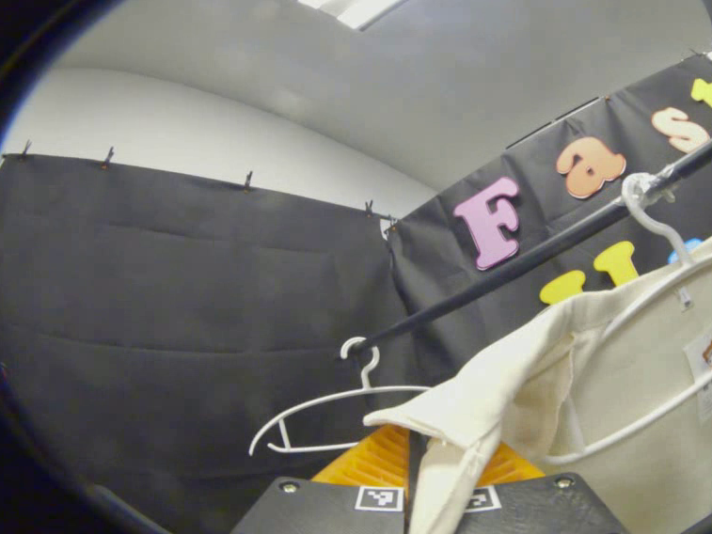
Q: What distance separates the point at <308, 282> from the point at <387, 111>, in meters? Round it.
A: 1.58m
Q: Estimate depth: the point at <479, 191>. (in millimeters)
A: 1113mm
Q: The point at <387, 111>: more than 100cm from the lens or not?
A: Yes
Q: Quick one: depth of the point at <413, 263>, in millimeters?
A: 1285mm
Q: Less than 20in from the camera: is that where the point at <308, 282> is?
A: No
